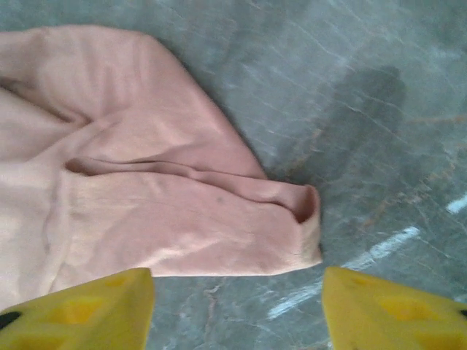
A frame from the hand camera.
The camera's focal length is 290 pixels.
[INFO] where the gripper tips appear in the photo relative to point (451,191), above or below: below
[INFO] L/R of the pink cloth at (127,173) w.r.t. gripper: left
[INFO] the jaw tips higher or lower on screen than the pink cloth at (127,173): lower
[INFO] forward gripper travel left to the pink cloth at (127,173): 3.5 inches
